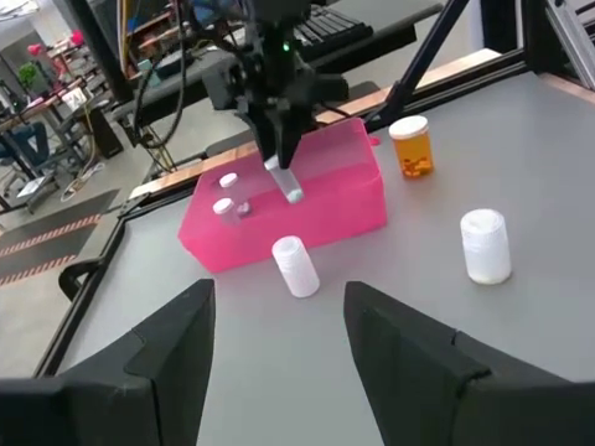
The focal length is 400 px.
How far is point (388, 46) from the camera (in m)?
0.889
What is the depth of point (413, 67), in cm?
59.4
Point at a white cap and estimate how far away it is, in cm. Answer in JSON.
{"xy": [410, 125], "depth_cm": 48.1}
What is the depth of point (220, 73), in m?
0.419
